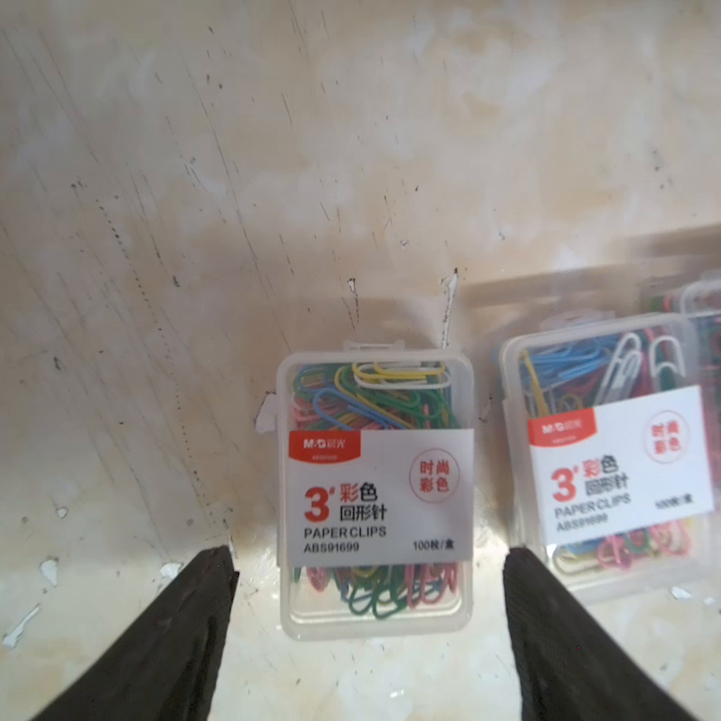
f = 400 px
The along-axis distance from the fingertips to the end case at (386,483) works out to 1.2cm.
